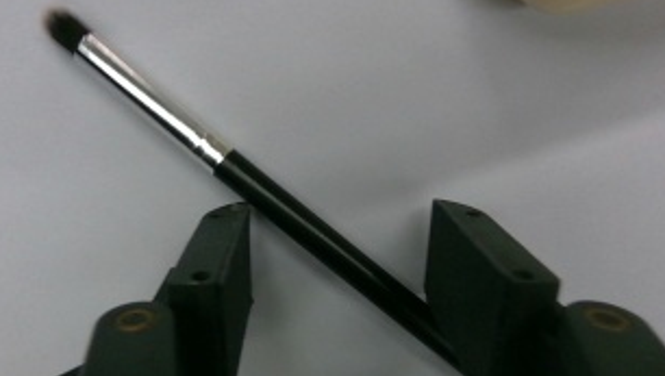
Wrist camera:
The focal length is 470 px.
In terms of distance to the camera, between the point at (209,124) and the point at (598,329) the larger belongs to the point at (209,124).
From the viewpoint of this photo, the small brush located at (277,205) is 11 centimetres away.
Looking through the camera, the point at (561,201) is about 11 centimetres away.
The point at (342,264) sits 11 centimetres from the camera.
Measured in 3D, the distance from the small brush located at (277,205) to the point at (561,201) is 7 centimetres.
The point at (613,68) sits 11 centimetres from the camera.
